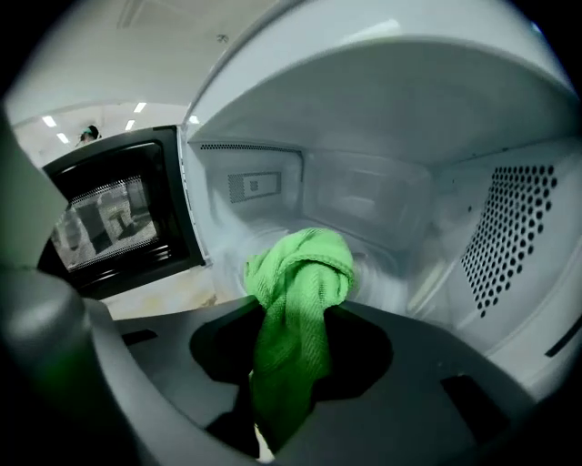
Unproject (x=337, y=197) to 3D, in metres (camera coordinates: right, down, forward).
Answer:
(0.107, -0.078, 0.312)

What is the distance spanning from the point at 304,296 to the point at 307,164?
0.322 m

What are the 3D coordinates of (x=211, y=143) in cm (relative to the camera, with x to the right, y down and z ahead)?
(-11.7, -12.5, 16.4)

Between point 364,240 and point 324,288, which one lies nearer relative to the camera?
point 324,288

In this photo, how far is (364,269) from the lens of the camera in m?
0.206

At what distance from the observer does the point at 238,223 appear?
26.6cm

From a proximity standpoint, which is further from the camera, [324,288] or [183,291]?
[183,291]

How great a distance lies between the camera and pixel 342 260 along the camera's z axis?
79mm

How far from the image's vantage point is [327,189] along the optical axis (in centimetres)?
32.2

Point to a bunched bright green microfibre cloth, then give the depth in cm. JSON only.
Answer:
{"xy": [298, 281], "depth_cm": 8.2}

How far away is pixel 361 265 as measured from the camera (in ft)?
0.704

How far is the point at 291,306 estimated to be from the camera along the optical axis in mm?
79

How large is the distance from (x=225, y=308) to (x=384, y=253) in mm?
287

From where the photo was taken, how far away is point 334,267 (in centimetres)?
8.0

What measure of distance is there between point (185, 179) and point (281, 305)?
0.674ft

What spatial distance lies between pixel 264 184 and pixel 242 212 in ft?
0.264

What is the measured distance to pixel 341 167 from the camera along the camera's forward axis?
0.284 metres

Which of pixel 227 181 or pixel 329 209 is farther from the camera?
pixel 329 209
